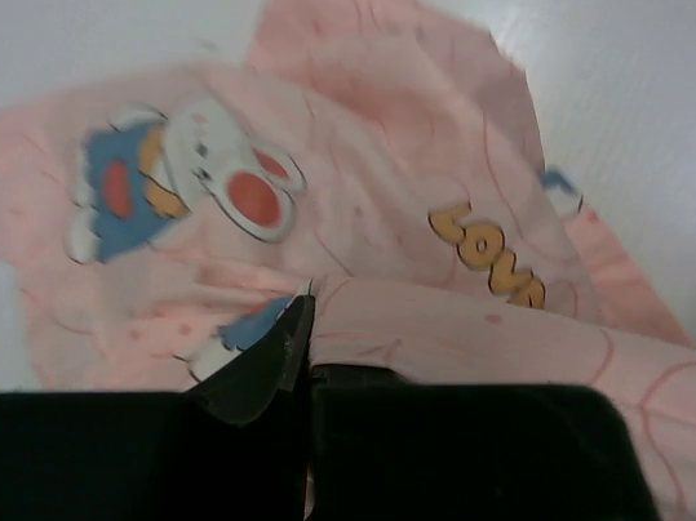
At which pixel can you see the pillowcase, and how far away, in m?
(346, 182), 0.226 m

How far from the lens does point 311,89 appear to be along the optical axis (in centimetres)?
24.0

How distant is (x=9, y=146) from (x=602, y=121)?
0.329 metres

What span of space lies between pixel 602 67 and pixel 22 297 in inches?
13.21

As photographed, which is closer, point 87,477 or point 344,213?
point 87,477

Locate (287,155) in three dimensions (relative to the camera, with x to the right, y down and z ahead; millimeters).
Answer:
(-29, -48, 231)

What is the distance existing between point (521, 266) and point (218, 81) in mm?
171

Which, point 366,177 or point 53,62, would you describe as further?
point 53,62

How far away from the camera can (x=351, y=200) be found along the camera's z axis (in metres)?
0.225

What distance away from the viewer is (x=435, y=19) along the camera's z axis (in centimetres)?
25.0

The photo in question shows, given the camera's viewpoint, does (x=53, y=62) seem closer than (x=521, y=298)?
No

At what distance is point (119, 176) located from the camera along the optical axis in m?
0.264

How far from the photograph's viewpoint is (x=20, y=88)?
305 millimetres

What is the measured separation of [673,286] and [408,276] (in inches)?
5.01

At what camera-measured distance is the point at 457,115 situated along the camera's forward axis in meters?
0.222

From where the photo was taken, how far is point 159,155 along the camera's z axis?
0.254 meters

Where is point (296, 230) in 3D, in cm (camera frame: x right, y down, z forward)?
(-2.4, -1.3, 22.5)

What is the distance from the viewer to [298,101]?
237mm
